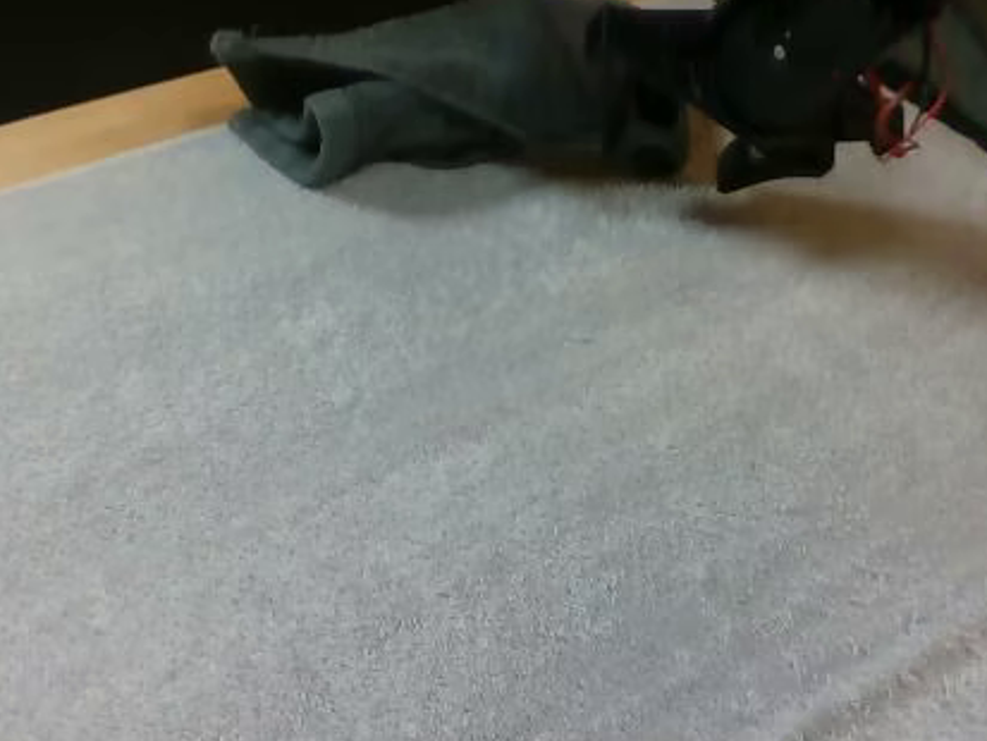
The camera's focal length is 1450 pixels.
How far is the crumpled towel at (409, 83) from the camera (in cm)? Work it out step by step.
True span ≈ 17.9 cm
Endpoints: (243, 89), (637, 77)
Apparent span = √((637 − 243)² + (89 − 77)²) = 394 px
Distance = focal length × true span / apparent span = 1450 × 17.9 / 394 = 65.9 cm
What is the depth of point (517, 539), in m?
0.533
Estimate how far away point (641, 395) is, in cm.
59.3
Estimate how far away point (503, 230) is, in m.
0.653
